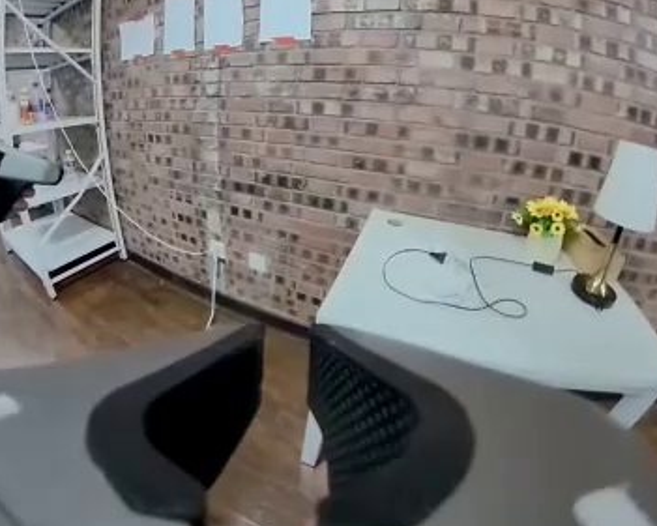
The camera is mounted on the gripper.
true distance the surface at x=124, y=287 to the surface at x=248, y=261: 911 mm.
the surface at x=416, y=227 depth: 922 mm.
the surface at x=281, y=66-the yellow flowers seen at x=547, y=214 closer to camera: The yellow flowers seen at x=547, y=214.
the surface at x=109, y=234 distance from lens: 1662 mm.
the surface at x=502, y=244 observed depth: 855 mm.
